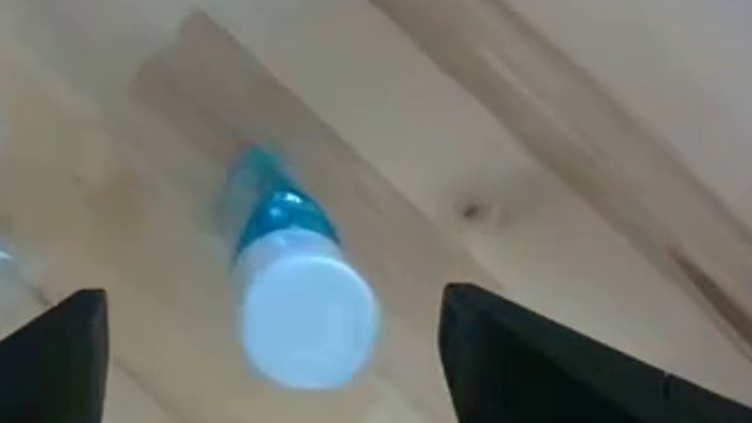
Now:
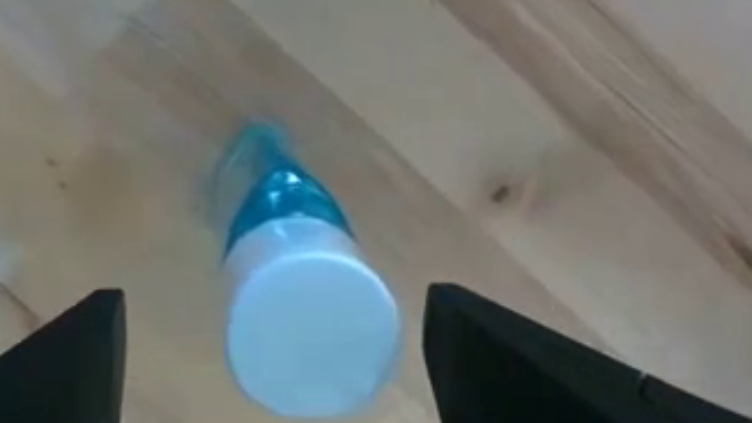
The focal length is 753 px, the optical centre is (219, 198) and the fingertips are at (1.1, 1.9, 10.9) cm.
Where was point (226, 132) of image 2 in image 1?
[231, 156]
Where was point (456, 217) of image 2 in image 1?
[432, 231]
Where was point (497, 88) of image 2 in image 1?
[469, 121]
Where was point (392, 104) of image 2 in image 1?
[377, 133]
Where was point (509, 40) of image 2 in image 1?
[481, 81]
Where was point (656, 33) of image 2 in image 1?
[610, 77]
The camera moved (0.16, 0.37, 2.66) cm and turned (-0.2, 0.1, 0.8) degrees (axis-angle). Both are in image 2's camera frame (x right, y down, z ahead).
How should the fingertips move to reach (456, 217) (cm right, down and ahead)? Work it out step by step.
In image 1: (432, 231)
Lens distortion: small
Without the rotation = (432, 231) rotated by (0.2, -0.1, -0.8) degrees = (431, 225)
Parallax in x = 431 - 456 = -25 px
Pixels from centre = 431 - 219 = 212 px
Depth = (focal length * move right - pixels from centre * move ahead) / parallax = (753 * 0.16 - 212 * 2.66) / (-25) = (120.48 - 563.92) / (-25) = -443.44 / (-25) = 17.7 cm
Right of the camera = (x - centre x) * depth / focal length = (456 - 219) * 17.7 / 753 = 5.6 cm
Down from the camera = (y - centre y) * depth / focal length = (217 - 198) * 17.7 / 753 = 0.4 cm
From the fingertips = (right, down, depth) - fingertips = (5.6, 0.4, 17.7) - (1.1, 1.9, 10.9) = (4.5, -1.5, 6.8) cm
Would closing now pinch that exact spot? no
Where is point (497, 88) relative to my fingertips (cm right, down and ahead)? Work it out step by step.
In image 1: (469, 121)
Lens distortion: small
Without the rotation = (469, 121) rotated by (0.2, -0.1, -0.8) degrees = (467, 115)
Parallax in x = 467 - 497 = -30 px
Pixels from centre = 467 - 219 = 248 px
Depth = (focal length * move right - pixels from centre * move ahead) / parallax = (753 * 0.16 - 248 * 2.66) / (-30) = (120.48 - 659.68) / (-30) = -539.2 / (-30) = 18.0 cm
Right of the camera = (x - centre x) * depth / focal length = (497 - 219) * 18.0 / 753 = 6.6 cm
Down from the camera = (y - centre y) * depth / focal length = (88 - 198) * 18.0 / 753 = -2.6 cm
From the fingertips = (right, down, depth) - fingertips = (6.6, -2.6, 18.0) - (1.1, 1.9, 10.9) = (5.5, -4.5, 7.1) cm
Would closing now pinch that exact spot? no
